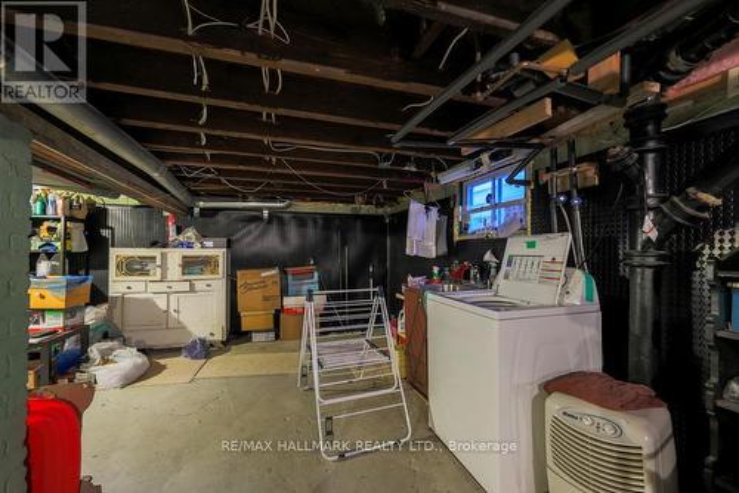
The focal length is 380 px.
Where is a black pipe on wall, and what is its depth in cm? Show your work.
Location: (636, 239)
Opposite edges: (642, 381), (648, 107)
Size in the image = √((648 − 642)² + (381 − 107)²) = 274 px
Real size ≈ 109.0 cm
Depth = focal length × real size ÷ size in the image = 380 × 109.0 ÷ 274 = 151.2 cm
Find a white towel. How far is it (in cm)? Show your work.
Location: (421, 231)
Opposite edges: (421, 204), (421, 256)
Size in the image = 256 − 204 = 52 px
Real size ≈ 43.5 cm
Depth = focal length × real size ÷ size in the image = 380 × 43.5 ÷ 52 = 317.9 cm
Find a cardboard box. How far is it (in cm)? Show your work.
Location: (59, 292)
Opposite edges: (28, 295), (90, 287)
Size in the image = √((90 − 28)² + (295 − 287)²) = 63 px
Real size ≈ 44.6 cm
Depth = focal length × real size ÷ size in the image = 380 × 44.6 ÷ 63 = 269.0 cm
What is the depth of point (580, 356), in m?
1.698
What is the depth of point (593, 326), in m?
1.715
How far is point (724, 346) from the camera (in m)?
1.333
